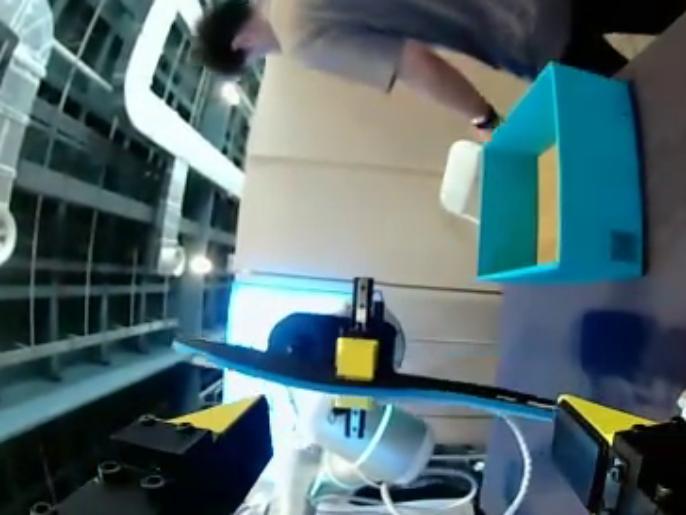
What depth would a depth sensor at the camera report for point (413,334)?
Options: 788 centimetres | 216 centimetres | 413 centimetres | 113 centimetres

216 centimetres

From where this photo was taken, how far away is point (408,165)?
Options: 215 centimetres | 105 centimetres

215 centimetres

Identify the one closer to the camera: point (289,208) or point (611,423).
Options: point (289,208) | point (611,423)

point (611,423)

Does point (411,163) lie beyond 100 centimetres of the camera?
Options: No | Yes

Yes

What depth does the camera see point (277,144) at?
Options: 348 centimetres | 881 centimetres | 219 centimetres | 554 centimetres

219 centimetres

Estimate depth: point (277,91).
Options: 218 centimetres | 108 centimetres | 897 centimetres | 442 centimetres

218 centimetres

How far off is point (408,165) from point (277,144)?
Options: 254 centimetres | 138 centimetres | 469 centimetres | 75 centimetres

75 centimetres

